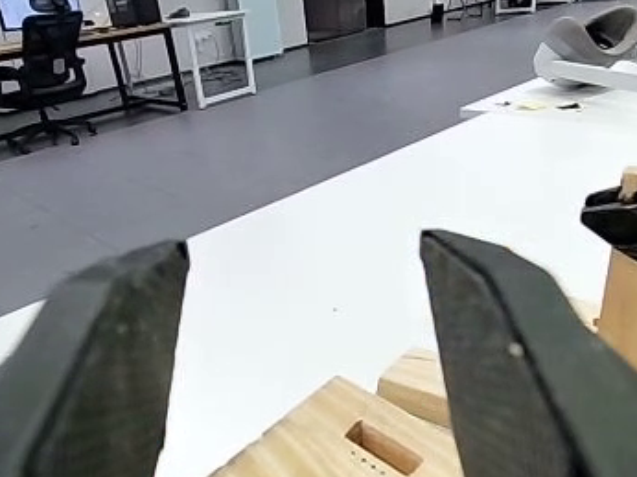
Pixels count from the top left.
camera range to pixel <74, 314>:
6.7 centimeters
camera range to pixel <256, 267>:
45.9 centimeters
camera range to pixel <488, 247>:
8.5 centimeters
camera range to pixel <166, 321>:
8.8 centimeters
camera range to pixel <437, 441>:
25.1 centimeters
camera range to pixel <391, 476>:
23.4 centimeters
